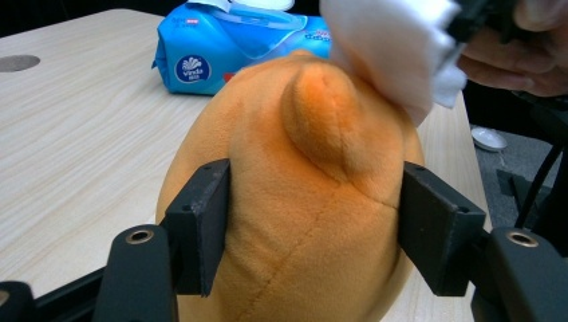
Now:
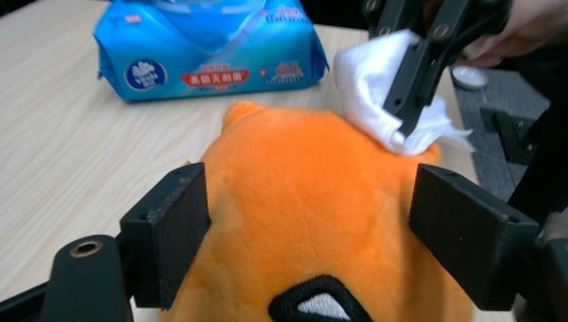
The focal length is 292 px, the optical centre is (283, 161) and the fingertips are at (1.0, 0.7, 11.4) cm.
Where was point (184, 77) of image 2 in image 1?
[225, 76]
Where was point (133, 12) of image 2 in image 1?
[193, 16]
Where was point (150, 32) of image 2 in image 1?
[205, 34]
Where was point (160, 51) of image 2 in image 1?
[210, 50]
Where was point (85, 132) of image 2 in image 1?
[129, 110]
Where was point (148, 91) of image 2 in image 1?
[191, 84]
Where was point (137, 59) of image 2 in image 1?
[189, 55]
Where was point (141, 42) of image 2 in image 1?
[196, 40]
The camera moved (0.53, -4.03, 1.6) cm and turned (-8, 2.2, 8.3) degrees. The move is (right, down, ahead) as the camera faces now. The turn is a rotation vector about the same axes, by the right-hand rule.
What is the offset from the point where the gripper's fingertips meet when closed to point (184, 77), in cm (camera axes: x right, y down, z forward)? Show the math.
Same point in image 1: (225, 76)
Lens distortion: small
Without the rotation = (225, 76) rotated by (8, -2.2, -8.3) degrees = (195, 40)
Disparity in y = 40 - 77 = -37 px
Pixels from centre = 40 - 161 = -121 px
Depth = (focal length * move down - pixels from centre * move ahead) / disparity = (292 * (-4.03) - (-121) * 1.6) / (-37) = (-1176.76 - (-193.6)) / (-37) = -983.16 / (-37) = 26.6 cm
Right of the camera = (x - centre x) * depth / focal length = (184 - 283) * 26.6 / 292 = -9.0 cm
Down from the camera = (y - centre y) * depth / focal length = (77 - 161) * 26.6 / 292 = -7.7 cm
Offset = (right, down, depth) - fingertips = (-9.0, -7.7, 26.6) - (1.0, 0.7, 11.4) = (-10.0, -8.4, 15.2) cm
Between the fingers? no
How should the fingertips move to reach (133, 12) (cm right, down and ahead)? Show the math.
Same point in image 1: (193, 16)
Lens distortion: small
Without the rotation = (193, 16) rotated by (8, -2.2, -8.3) degrees = (147, -24)
Disparity in y = -24 - 12 = -36 px
Pixels from centre = -24 - 161 = -185 px
Depth = (focal length * move down - pixels from centre * move ahead) / disparity = (292 * (-4.03) - (-185) * 1.6) / (-36) = (-1176.76 - (-296)) / (-36) = -880.76 / (-36) = 24.5 cm
Right of the camera: about -12.7 cm
Down from the camera: about -12.6 cm
Offset = (right, down, depth) - fingertips = (-12.7, -12.6, 24.5) - (1.0, 0.7, 11.4) = (-13.7, -13.3, 13.1) cm
Between the fingers? no
